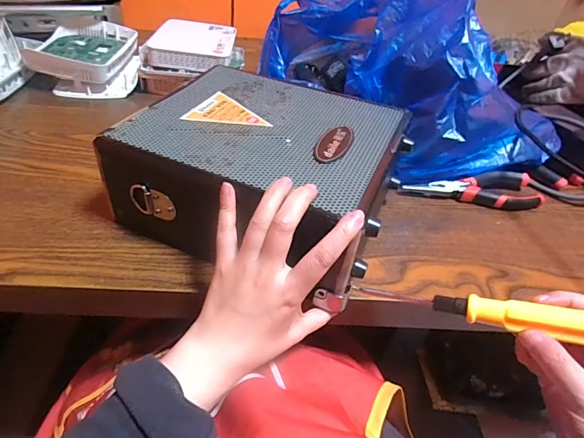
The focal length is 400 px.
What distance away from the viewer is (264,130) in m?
0.362

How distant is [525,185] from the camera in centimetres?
49.9

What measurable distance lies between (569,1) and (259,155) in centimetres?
77.6

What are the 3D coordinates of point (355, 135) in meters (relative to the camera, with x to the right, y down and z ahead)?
(0.058, -0.076, 0.367)

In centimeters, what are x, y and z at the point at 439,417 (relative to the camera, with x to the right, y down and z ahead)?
(34.5, 46.6, 95.4)

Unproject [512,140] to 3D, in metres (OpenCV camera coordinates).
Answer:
(0.263, -0.094, 0.492)

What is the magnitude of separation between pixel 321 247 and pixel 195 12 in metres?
0.691

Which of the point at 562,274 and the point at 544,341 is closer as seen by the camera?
the point at 544,341

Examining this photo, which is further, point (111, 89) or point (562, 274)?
point (111, 89)

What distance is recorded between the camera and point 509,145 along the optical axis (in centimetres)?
49.2

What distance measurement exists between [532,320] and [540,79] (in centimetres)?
53.9

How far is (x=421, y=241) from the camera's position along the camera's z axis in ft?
1.363

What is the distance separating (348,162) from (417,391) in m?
0.818

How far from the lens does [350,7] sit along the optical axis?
22.58 inches

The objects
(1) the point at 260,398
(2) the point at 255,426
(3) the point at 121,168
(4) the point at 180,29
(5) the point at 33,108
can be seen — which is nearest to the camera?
(2) the point at 255,426

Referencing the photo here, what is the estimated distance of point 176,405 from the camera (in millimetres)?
237

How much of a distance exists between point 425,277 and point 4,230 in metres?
0.394

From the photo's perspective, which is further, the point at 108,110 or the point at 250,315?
the point at 108,110

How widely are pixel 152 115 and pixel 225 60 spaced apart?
24.5 cm

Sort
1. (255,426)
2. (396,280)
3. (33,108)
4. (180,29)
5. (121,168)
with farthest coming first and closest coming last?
(180,29) → (33,108) → (396,280) → (121,168) → (255,426)

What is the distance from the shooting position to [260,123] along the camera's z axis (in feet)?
1.217

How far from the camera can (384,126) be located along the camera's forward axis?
1.247ft

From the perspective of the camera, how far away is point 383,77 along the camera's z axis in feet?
1.571
